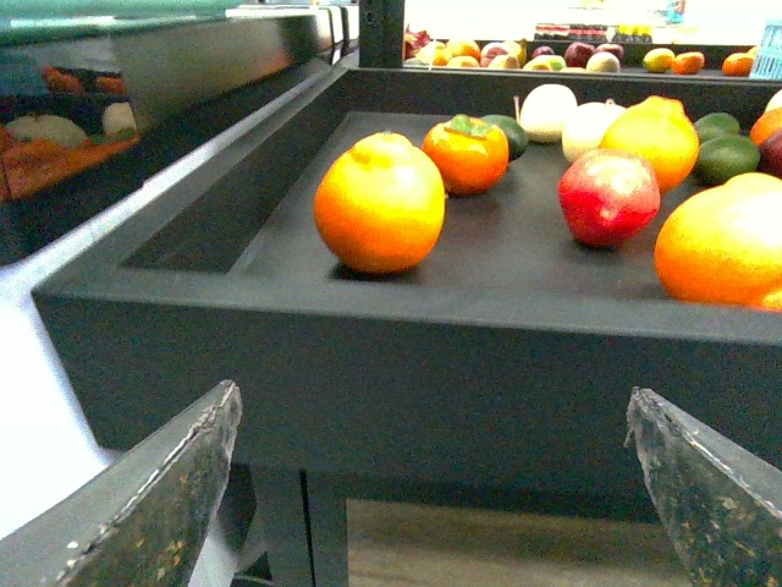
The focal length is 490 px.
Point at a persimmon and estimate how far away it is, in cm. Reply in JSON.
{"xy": [468, 153], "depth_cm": 45.3}
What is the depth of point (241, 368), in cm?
19.0
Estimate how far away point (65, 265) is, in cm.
19.7
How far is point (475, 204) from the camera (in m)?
0.465
